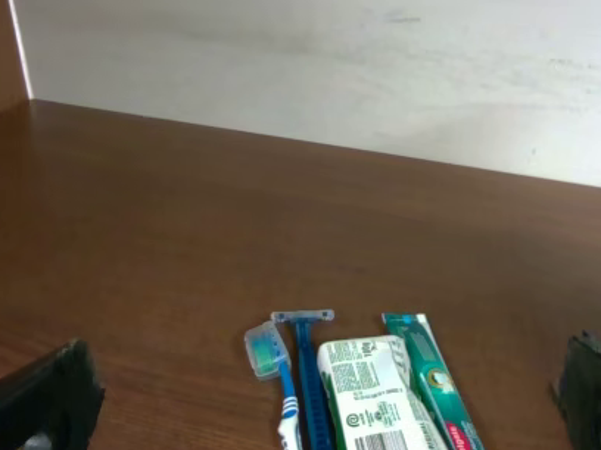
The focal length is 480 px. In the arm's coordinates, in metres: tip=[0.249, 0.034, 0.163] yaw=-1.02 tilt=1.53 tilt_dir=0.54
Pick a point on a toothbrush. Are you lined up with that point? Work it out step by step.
Toothbrush: at (267, 353)
Where the gripper would land if lowered vertically: below the picture
Gap right in the picture: about -0.024 m
Gap up in the picture: about 0.153 m
Picture right, in the arm's axes = (cos(yaw), sin(yaw)) = (cos(-1.02), sin(-1.02)) = (0.523, -0.852)
Picture up, in the arm's axes = (-sin(yaw), cos(yaw)) = (0.852, 0.523)
Move = gap right * picture right + gap up * picture up = -0.024 * (0.523, -0.852) + 0.153 * (0.852, 0.523) = (0.118, 0.100) m
Goal = tip + move = (0.249, 0.034) + (0.118, 0.100) = (0.367, 0.134) m
Distance to move = sqrt(0.118^2 + 0.100^2) = 0.155 m
Lined up (within 0.02 m)? 0.155 >= 0.02, so no
